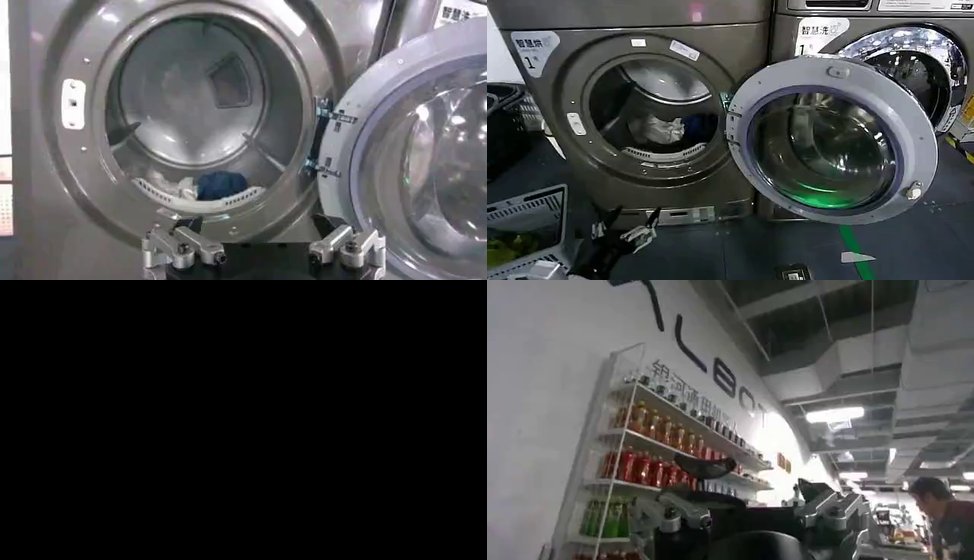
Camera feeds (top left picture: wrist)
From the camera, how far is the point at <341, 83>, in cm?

Approximately 27.9 cm

